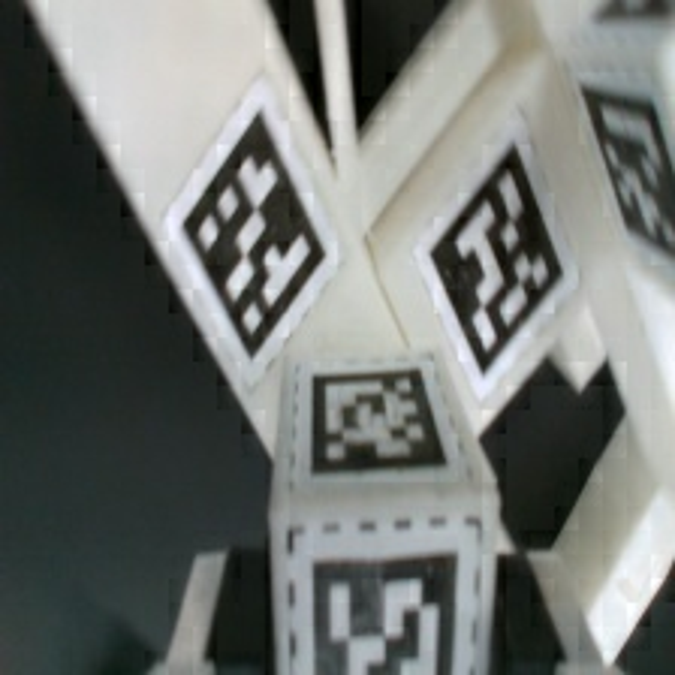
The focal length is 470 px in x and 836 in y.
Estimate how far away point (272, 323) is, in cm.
9.9
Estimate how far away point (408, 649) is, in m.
0.07
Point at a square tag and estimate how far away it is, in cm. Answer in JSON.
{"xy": [254, 236], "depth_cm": 9.6}
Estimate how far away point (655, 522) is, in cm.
19.7
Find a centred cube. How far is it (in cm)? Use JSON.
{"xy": [384, 525], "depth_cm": 6.1}
